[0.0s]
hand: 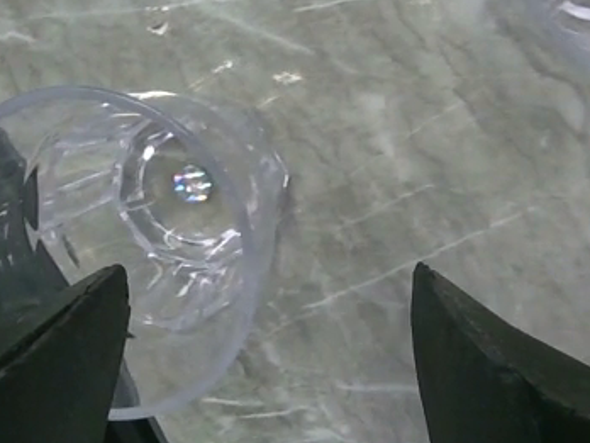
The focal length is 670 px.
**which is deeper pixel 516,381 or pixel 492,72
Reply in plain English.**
Pixel 492,72 is further.

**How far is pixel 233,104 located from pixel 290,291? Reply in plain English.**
Estimated: 7.2 centimetres.

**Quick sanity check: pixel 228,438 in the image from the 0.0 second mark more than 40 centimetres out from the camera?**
No.

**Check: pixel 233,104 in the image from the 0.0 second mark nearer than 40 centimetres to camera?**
Yes.

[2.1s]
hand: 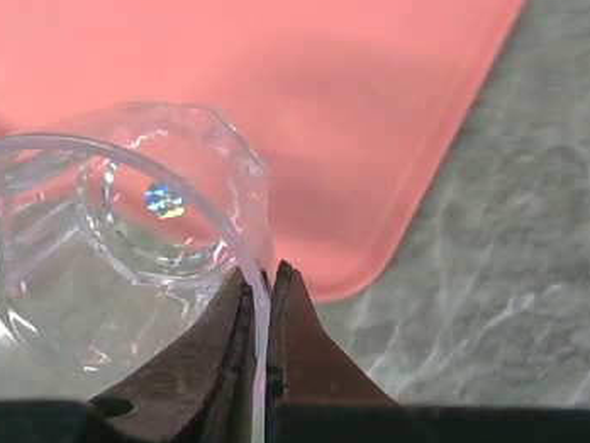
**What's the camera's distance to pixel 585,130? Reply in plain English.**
That's 30.8 centimetres.

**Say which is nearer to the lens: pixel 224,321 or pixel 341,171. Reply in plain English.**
Pixel 224,321 is nearer.

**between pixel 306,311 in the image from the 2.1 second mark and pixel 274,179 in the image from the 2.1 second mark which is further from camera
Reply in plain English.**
Farther: pixel 274,179 in the image from the 2.1 second mark

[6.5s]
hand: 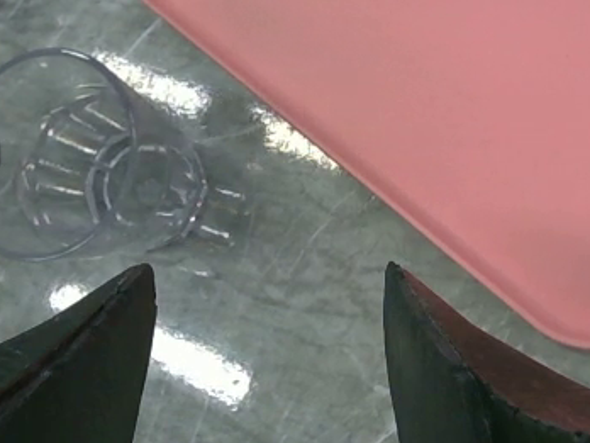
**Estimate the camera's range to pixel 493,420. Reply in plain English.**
Its depth is about 7.0 centimetres.

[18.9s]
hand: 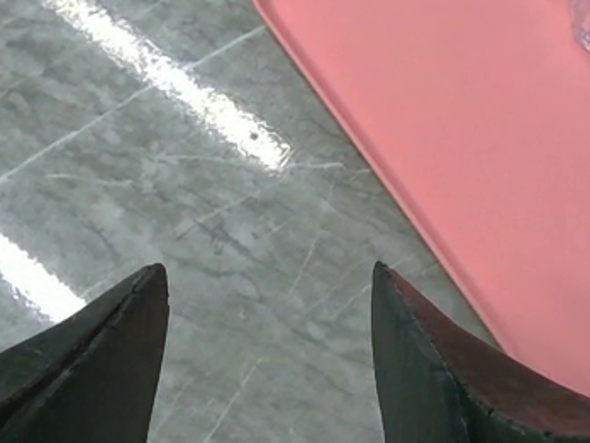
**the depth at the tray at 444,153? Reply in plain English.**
I'd say 32.4 centimetres.

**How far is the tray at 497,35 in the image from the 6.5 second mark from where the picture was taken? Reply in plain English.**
29.9 centimetres or so.

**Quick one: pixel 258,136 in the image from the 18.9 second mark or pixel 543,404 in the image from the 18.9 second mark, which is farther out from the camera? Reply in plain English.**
I'd go with pixel 258,136 in the image from the 18.9 second mark.

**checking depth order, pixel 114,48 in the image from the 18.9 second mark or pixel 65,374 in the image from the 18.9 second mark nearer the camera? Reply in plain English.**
That would be pixel 65,374 in the image from the 18.9 second mark.

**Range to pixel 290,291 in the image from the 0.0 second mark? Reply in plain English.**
About 24.9 centimetres from the camera.

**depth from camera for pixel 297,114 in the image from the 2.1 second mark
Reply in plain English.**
It's about 29.0 centimetres away.

